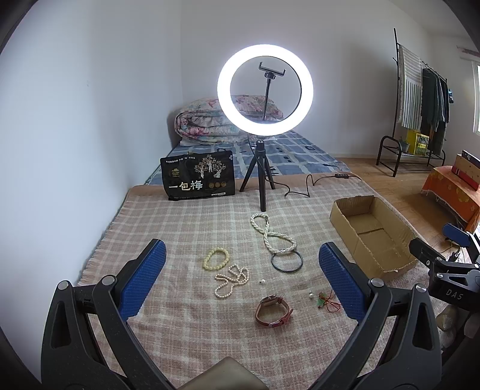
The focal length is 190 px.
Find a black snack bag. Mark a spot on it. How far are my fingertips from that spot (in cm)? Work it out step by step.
Where the fingertips would meet: pixel (239, 237), depth ~ 13.1 cm
Black snack bag: pixel (198, 177), depth ~ 58.4 cm
Forward = object depth - fingertip depth = 58.4 - 13.1 = 45.3 cm
Right of the fingertips ~ -13.4 cm
Down from the fingertips ~ -7.2 cm
Straight-line distance = sqrt(forward**2 + right**2 + down**2) = sqrt(45.3**2 + (-13.4)**2 + (-7.2)**2) = 47.8 cm
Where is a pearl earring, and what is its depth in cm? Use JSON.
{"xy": [311, 295], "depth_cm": 28.6}
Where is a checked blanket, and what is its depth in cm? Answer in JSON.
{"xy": [186, 330], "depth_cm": 23.6}
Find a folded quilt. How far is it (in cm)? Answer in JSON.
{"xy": [210, 123], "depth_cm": 117.9}
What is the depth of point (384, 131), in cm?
175.5
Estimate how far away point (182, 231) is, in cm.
46.1
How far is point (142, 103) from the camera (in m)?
0.716
